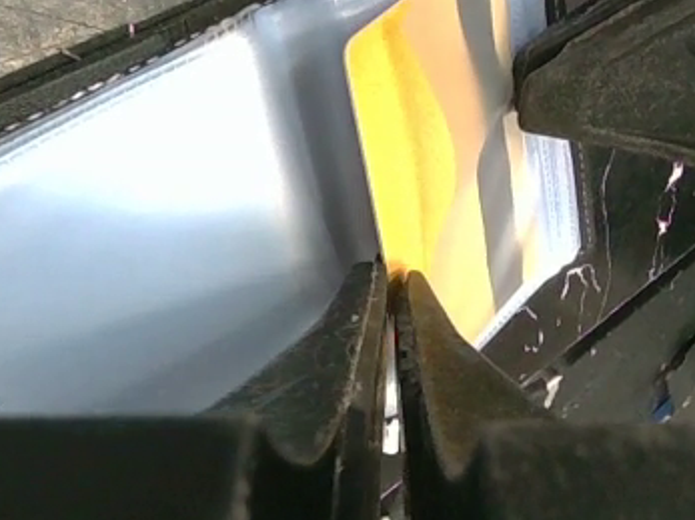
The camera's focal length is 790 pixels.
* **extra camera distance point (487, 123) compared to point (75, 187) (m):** 0.053
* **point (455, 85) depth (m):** 0.153
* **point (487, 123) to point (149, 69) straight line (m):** 0.076
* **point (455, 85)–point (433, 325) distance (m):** 0.060
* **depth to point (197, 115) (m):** 0.121
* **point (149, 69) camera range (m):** 0.115
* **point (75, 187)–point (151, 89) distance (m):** 0.018
